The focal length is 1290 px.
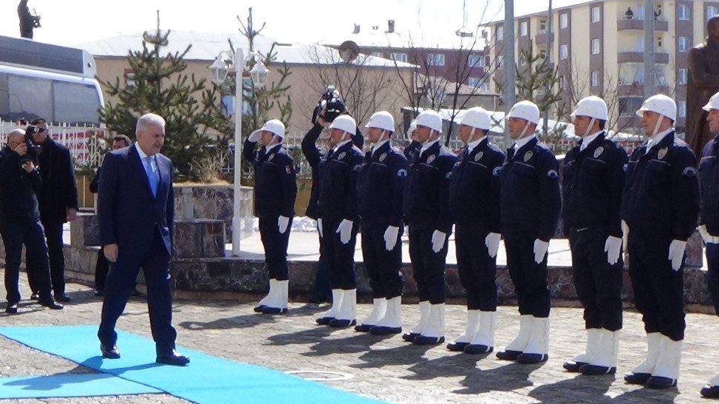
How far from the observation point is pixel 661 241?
9759mm

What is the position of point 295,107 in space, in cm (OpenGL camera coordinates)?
(-310, 462, -6312)

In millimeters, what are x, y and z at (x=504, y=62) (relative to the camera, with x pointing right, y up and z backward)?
(2552, 2461, -22797)

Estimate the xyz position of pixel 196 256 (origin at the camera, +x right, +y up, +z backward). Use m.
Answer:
(-2.04, -0.69, -16.23)

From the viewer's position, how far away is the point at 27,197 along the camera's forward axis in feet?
47.2

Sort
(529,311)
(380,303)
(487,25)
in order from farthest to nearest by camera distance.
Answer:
1. (487,25)
2. (380,303)
3. (529,311)

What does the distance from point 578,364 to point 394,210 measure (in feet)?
9.73

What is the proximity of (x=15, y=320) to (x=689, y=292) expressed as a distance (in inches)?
302

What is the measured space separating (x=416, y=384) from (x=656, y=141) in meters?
2.62

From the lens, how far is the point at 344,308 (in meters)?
13.7

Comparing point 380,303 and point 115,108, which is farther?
point 115,108

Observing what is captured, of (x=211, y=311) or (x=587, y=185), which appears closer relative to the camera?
(x=587, y=185)

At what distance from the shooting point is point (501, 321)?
14.3 metres

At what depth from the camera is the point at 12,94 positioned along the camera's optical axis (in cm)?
2926

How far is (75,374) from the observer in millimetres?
9890

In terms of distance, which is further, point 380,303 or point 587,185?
point 380,303

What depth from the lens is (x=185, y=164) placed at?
27.7 metres

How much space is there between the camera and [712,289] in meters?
9.50

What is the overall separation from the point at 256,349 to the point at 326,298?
13.3 ft

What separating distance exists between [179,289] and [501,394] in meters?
7.47

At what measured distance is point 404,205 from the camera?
12594 millimetres

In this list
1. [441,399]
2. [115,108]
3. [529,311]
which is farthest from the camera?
[115,108]

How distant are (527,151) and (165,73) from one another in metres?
18.0
